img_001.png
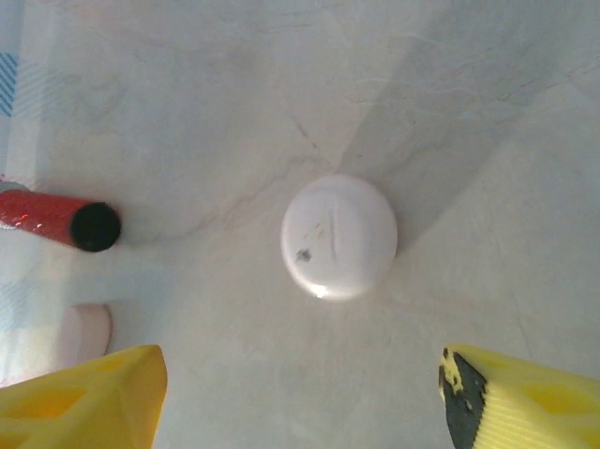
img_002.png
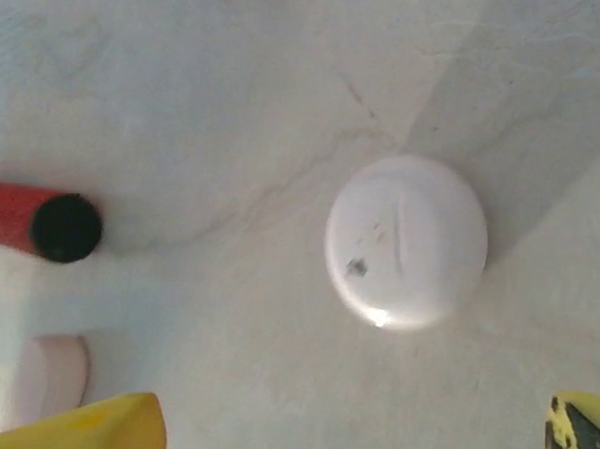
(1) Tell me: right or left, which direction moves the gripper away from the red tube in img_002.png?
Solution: right
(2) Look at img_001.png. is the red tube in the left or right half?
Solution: left
